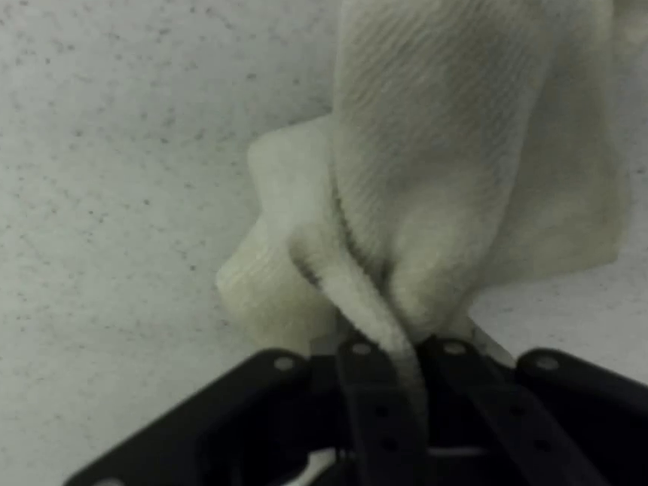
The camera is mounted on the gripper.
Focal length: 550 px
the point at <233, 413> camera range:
10.1 cm
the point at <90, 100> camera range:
16.5 cm
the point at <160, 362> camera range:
23.8 cm
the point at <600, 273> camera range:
25.4 cm
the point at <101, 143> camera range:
17.3 cm
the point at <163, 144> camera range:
17.8 cm
